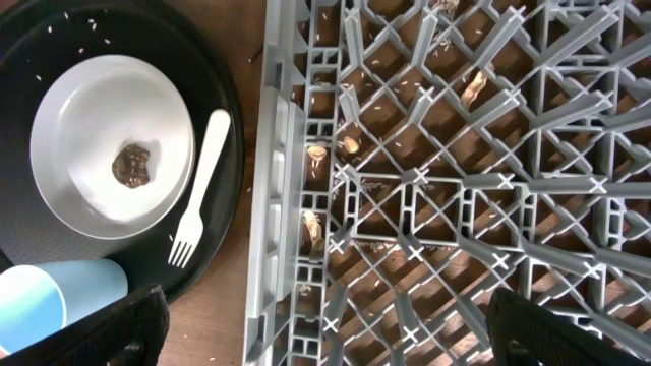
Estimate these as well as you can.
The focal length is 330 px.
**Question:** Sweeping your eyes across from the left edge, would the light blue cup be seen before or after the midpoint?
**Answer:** Before

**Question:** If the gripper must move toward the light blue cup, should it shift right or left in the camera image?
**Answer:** Left

